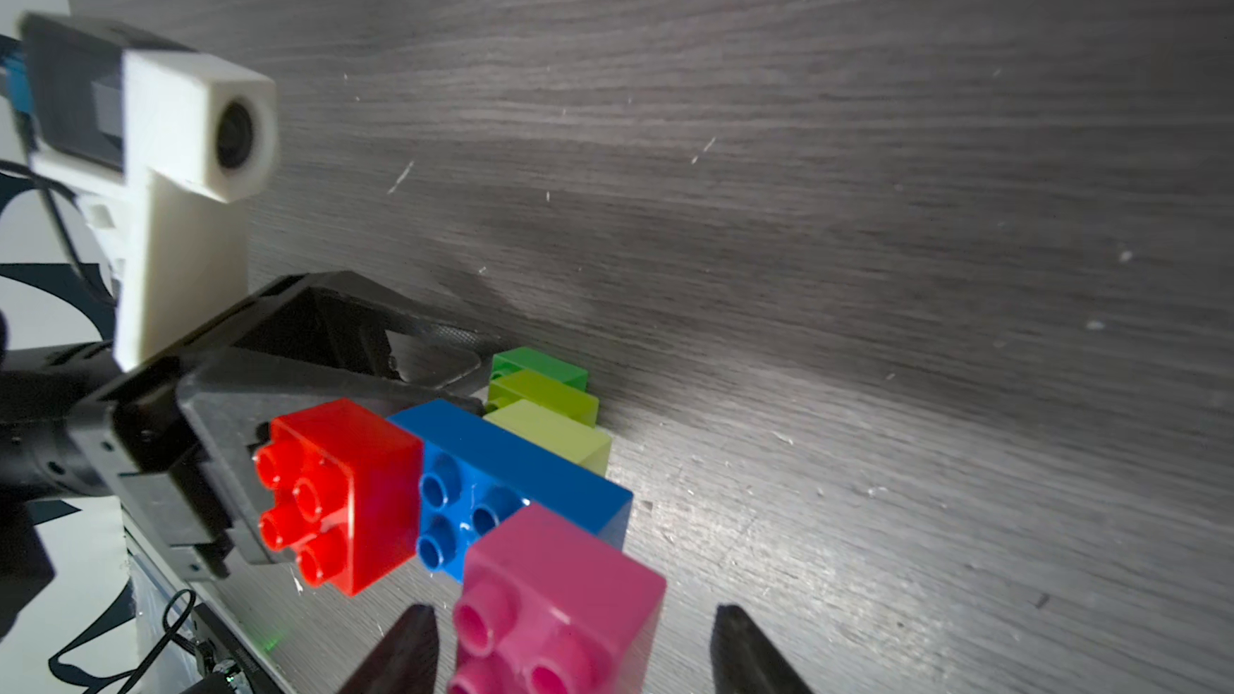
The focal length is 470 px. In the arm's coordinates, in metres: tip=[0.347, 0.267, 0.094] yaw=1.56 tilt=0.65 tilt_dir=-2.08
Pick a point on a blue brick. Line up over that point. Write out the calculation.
Blue brick: pixel (484, 472)
Going straight down, the gripper lands at: (592, 627)
Gap right in the picture ≈ -0.028 m
Gap up in the picture ≈ 0.024 m
Picture right, in the arm's axes = (cos(yaw), sin(yaw)) = (cos(1.56), sin(1.56)) = (0.011, 1.000)
Picture up, in the arm's axes = (-sin(yaw), cos(yaw)) = (-1.000, 0.011)
Move = gap right × picture right + gap up × picture up = -0.028 × (0.011, 1.000) + 0.024 × (-1.000, 0.011) = (-0.024, -0.028) m
Target = tip + move = (0.347, 0.267) + (-0.024, -0.028) = (0.323, 0.239) m
Distance to move = √((-0.024)² + (-0.028)²) = 0.037 m
Lined up already (within 0.02 m)? 0.037 ≥ 0.02, so no
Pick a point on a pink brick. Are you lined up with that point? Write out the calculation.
Pink brick: pixel (560, 604)
Going straight down, the gripper lands at: (592, 627)
Gap right in the picture ≈ 0.004 m
Gap up in the picture ≈ 0.015 m
Picture right, in the arm's axes = (cos(yaw), sin(yaw)) = (cos(1.56), sin(1.56)) = (0.011, 1.000)
Picture up, in the arm's axes = (-sin(yaw), cos(yaw)) = (-1.000, 0.011)
Move = gap right × picture right + gap up × picture up = 0.004 × (0.011, 1.000) + 0.015 × (-1.000, 0.011) = (-0.015, 0.004) m
Target = tip + move = (0.347, 0.267) + (-0.015, 0.004) = (0.332, 0.271) m
Distance to move = √((-0.015)² + 0.004²) = 0.016 m
Lined up (within 0.02 m)? 0.016 < 0.02, so yes
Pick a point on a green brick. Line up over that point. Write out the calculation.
Green brick: pixel (564, 436)
Going straight down, the gripper lands at: (592, 627)
Gap right in the picture ≈ -0.031 m
Gap up in the picture ≈ 0.022 m
Picture right, in the arm's axes = (cos(yaw), sin(yaw)) = (cos(1.56), sin(1.56)) = (0.011, 1.000)
Picture up, in the arm's axes = (-sin(yaw), cos(yaw)) = (-1.000, 0.011)
Move = gap right × picture right + gap up × picture up = -0.031 × (0.011, 1.000) + 0.022 × (-1.000, 0.011) = (-0.022, -0.031) m
Target = tip + move = (0.347, 0.267) + (-0.022, -0.031) = (0.325, 0.236) m
Distance to move = √((-0.022)² + (-0.031)²) = 0.038 m
Lined up already (within 0.02 m)? 0.038 ≥ 0.02, so no
